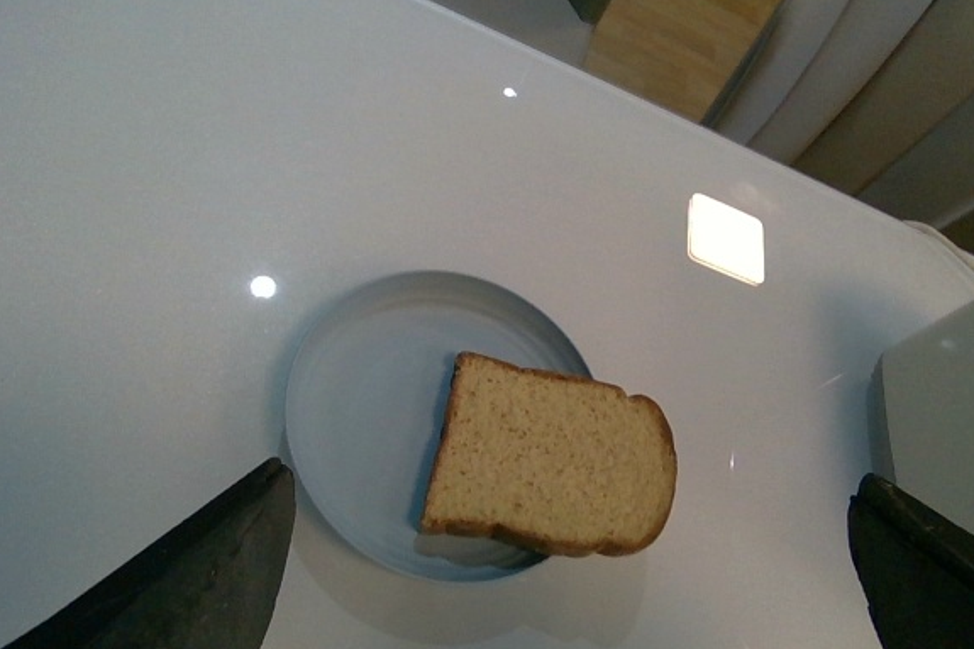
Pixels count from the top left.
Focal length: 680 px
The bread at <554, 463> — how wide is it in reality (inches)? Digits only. 5.4
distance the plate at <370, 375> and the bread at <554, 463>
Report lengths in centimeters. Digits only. 12.3
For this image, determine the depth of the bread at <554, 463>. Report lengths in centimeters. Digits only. 38.7
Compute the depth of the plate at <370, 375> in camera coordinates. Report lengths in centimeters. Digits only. 40.9
